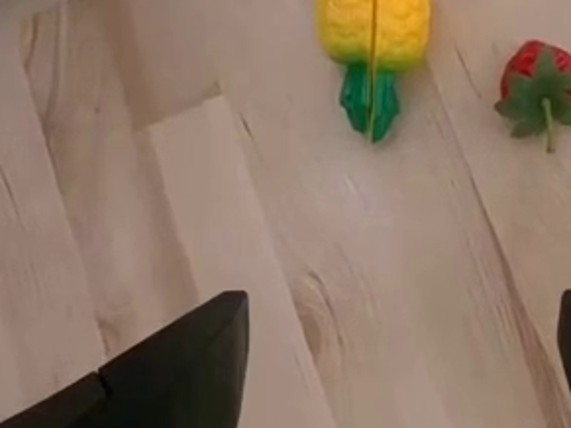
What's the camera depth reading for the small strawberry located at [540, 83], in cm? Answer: 23.6 cm.
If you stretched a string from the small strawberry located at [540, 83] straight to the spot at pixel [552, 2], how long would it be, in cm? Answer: 5.4 cm.
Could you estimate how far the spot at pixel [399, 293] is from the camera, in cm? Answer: 27.1 cm.
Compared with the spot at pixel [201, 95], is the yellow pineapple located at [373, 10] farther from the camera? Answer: No.
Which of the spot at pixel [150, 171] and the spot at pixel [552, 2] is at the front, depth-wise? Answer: The spot at pixel [552, 2].
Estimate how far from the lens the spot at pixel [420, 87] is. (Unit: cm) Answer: 27.7 cm.
